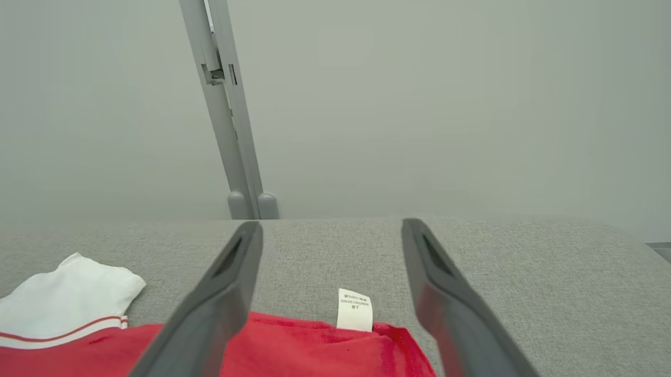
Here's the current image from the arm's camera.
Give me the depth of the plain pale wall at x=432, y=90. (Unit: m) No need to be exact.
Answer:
0.63 metres
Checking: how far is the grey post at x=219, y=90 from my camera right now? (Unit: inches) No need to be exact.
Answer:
26 inches
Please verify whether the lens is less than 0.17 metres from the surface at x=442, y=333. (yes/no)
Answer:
Yes
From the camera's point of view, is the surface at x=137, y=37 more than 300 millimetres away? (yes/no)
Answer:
Yes
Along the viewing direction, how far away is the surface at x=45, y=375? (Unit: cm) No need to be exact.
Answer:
25 centimetres
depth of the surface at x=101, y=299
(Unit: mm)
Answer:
315 millimetres
